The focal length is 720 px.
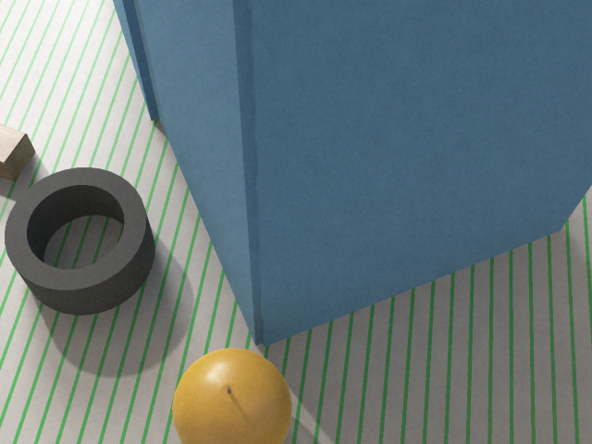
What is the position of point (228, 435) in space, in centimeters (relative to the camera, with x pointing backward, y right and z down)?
(-45.4, -4.3, 13.5)

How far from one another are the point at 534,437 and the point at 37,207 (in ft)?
1.357

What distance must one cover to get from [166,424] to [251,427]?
0.318 feet

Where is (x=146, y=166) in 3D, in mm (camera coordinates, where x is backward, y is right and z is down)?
(-639, -134, -49)

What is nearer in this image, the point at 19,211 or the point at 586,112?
the point at 586,112

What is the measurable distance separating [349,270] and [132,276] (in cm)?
17.4

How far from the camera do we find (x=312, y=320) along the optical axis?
551 millimetres

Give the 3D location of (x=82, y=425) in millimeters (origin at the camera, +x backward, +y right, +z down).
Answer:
(-522, -157, 150)

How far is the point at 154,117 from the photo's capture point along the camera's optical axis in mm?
659

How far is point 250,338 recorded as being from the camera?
1.838 ft

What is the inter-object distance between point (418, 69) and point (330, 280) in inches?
7.99

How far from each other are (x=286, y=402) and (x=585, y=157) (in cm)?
26.5

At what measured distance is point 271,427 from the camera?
465 millimetres

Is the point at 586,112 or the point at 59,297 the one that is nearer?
the point at 586,112

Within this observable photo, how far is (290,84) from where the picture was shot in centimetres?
30.3

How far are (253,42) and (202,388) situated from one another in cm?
26.5

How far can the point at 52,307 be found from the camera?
0.563 meters

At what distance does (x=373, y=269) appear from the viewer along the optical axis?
1.692ft

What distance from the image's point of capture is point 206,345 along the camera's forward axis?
21.90 inches

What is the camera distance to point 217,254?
1.935 ft
